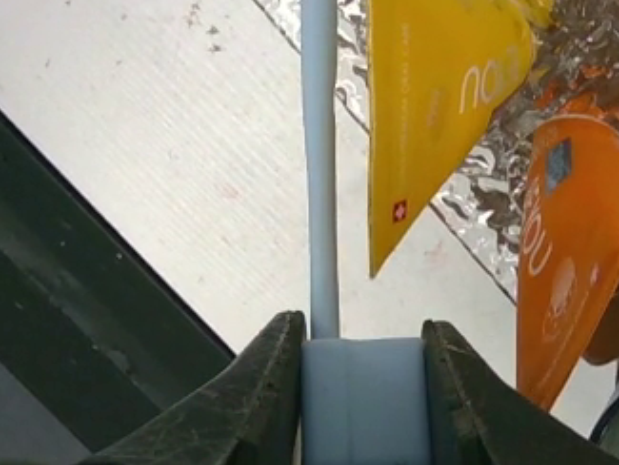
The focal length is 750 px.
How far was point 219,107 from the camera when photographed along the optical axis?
0.344 m

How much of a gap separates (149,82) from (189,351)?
0.144 metres

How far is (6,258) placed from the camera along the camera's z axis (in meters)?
0.431

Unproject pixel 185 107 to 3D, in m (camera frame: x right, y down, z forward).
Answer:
(-0.056, -0.057, 0.351)

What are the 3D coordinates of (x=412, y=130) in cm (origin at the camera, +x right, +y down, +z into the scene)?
(1.7, -1.7, 12.6)

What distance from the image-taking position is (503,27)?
0.166 meters

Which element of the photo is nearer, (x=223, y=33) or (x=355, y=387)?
(x=355, y=387)

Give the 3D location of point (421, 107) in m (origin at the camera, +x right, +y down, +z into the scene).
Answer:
(0.019, -0.021, 0.128)

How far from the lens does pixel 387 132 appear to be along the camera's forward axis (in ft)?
0.400

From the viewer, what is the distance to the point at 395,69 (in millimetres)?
118

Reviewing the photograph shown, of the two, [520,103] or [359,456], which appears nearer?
[359,456]

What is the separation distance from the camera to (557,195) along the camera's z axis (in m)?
0.160

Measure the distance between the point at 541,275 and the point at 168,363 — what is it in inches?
11.86

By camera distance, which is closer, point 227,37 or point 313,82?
point 313,82

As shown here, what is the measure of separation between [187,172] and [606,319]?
0.725 ft

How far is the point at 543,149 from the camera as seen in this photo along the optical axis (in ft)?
0.618

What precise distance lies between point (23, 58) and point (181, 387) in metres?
0.189

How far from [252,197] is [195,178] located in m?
0.030

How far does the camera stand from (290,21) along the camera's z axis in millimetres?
215

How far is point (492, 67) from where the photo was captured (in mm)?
156

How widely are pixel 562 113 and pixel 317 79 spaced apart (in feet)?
0.245

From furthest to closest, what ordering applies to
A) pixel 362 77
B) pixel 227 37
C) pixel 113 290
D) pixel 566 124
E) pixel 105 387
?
pixel 105 387
pixel 113 290
pixel 227 37
pixel 362 77
pixel 566 124

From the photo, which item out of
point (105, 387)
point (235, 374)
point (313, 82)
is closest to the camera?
point (235, 374)
